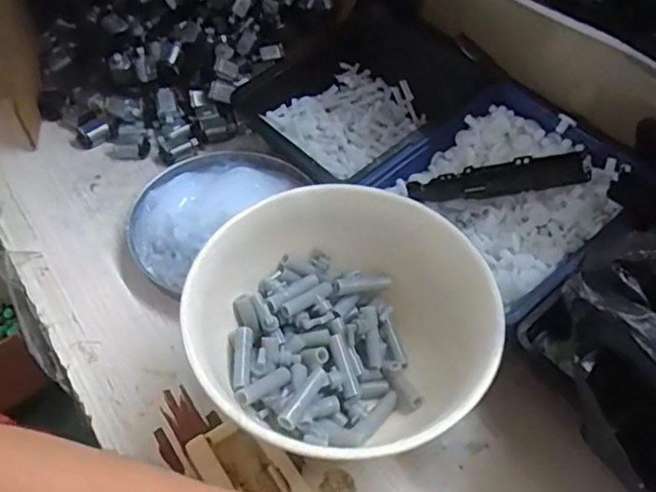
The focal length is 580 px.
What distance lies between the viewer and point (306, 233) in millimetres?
369

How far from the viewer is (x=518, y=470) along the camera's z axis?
1.132 feet

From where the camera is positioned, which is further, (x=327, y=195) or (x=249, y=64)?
(x=249, y=64)

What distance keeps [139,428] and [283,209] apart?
0.520ft

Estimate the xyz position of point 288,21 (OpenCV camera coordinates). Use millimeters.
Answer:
(-39, -222, 573)

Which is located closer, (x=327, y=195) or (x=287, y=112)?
(x=327, y=195)

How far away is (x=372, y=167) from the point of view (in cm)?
41.7

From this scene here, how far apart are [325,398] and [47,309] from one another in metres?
0.207

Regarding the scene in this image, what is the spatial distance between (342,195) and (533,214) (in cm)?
13.7

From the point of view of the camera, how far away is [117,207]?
46.5 cm

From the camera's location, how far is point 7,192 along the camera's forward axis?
0.467m

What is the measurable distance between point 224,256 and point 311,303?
0.061 metres

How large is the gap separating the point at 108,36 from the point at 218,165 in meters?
0.160

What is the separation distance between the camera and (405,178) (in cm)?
42.2

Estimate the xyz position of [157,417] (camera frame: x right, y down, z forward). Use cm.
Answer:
(-10.4, 10.4, 35.2)

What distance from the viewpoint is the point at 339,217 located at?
36.9 cm

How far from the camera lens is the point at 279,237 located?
362 mm

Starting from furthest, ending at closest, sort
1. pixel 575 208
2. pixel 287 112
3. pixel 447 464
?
pixel 287 112, pixel 575 208, pixel 447 464

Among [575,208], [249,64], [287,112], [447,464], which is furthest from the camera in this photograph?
[249,64]

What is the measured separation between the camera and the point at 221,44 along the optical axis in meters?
0.564

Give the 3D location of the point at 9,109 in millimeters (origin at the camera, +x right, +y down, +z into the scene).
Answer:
(-295, -126, 537)

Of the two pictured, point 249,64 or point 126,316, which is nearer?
point 126,316

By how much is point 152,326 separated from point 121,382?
44mm
